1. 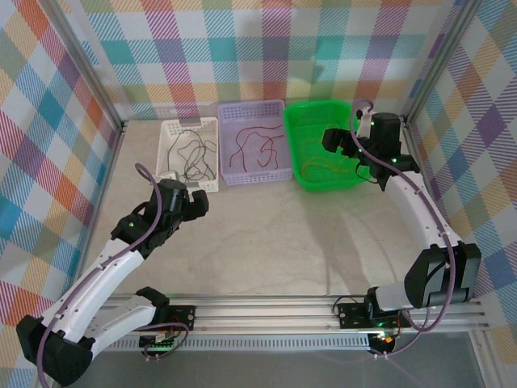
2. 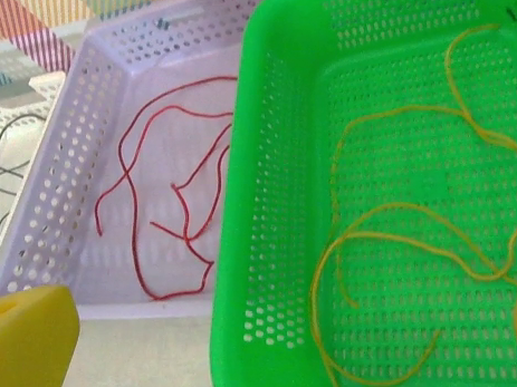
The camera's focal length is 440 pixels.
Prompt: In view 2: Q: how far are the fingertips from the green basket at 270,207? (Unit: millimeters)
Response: 241 millimetres.

